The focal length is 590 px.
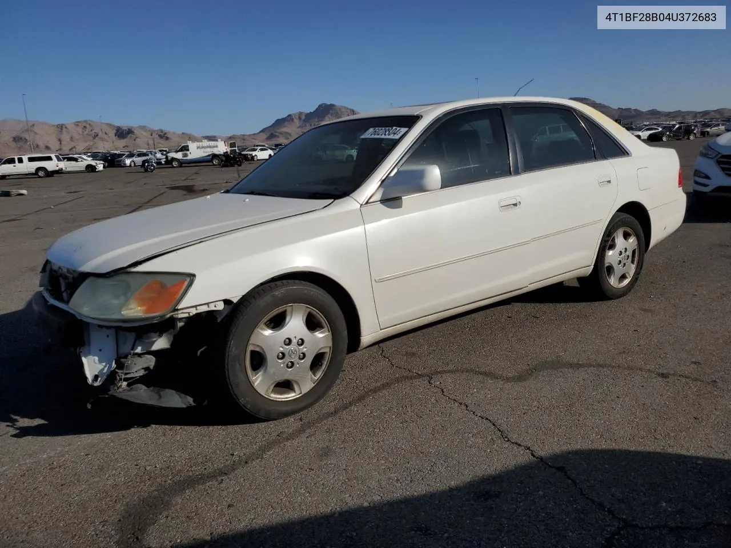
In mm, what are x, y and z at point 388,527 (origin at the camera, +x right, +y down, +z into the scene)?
(88, 968, 2260)

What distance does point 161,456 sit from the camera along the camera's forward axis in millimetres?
2842

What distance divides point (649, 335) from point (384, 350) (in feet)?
6.06

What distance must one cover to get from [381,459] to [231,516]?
0.72m

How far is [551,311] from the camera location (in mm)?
4664

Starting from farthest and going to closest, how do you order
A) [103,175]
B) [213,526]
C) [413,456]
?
1. [103,175]
2. [413,456]
3. [213,526]

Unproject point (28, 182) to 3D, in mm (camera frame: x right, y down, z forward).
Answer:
(-19163, -5209, 33594)

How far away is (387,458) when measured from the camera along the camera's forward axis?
9.00 feet

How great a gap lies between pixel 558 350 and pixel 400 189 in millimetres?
1539

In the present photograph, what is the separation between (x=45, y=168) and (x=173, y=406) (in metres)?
44.5

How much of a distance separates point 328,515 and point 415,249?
1.64 metres

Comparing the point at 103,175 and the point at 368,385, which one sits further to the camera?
the point at 103,175

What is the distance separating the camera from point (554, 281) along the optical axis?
436 centimetres

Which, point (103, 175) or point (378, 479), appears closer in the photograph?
point (378, 479)

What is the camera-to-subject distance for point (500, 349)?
13.0 ft

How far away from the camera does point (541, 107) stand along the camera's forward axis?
177 inches

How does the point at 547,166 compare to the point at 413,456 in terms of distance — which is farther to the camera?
the point at 547,166

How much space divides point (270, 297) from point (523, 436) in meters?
1.42

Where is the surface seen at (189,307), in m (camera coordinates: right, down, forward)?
(-0.83, 0.16, 2.80)

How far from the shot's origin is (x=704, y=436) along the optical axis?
2.81 meters

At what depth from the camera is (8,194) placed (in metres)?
23.0

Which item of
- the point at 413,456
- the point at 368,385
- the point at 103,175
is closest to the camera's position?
the point at 413,456

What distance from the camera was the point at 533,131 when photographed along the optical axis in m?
4.36
